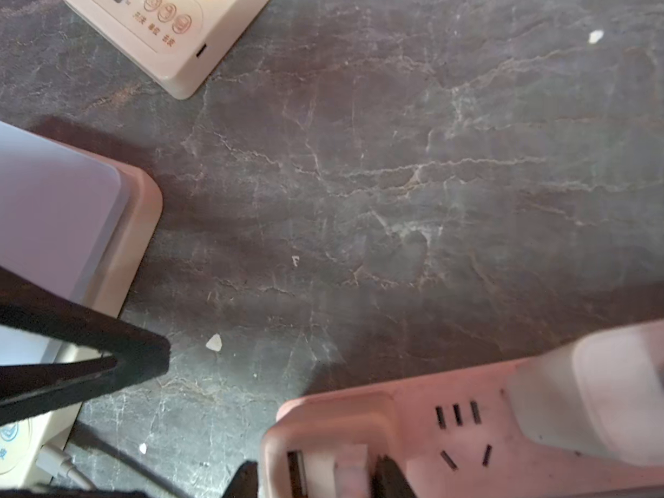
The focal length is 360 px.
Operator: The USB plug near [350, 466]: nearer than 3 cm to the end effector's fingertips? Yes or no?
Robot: Yes
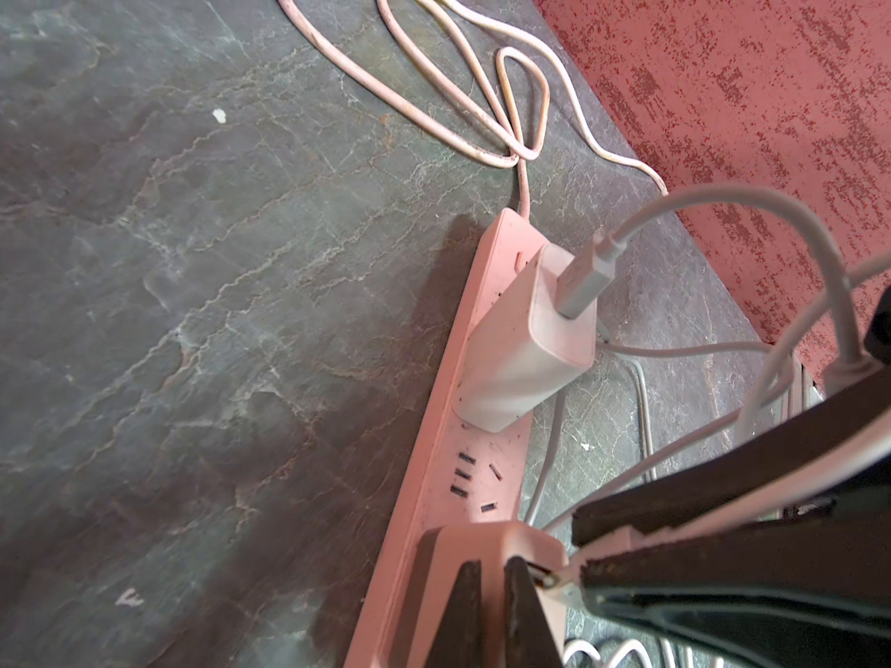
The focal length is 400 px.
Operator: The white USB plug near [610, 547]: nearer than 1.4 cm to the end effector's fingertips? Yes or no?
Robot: No
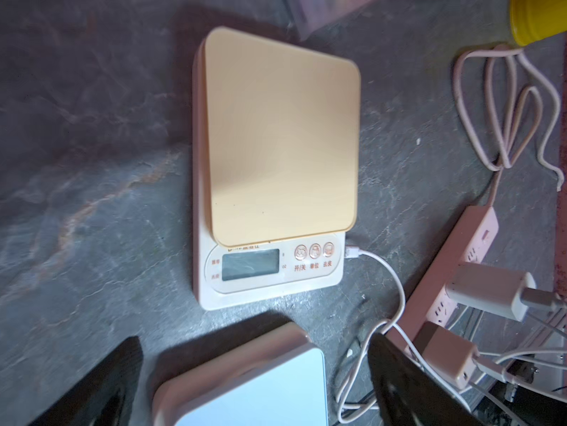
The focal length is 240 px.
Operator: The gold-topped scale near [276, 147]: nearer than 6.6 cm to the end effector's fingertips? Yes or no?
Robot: No
